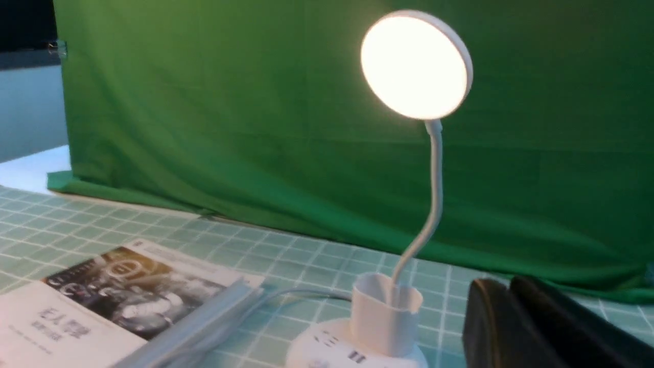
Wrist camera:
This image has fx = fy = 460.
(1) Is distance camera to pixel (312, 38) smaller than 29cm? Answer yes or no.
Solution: no
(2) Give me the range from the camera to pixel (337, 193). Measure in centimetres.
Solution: 70.7cm
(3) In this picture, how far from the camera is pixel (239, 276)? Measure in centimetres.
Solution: 54.3cm
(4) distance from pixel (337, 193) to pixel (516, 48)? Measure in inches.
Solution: 12.3in
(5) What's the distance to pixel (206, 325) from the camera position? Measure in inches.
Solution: 19.0in
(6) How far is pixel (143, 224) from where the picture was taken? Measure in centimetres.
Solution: 74.0cm
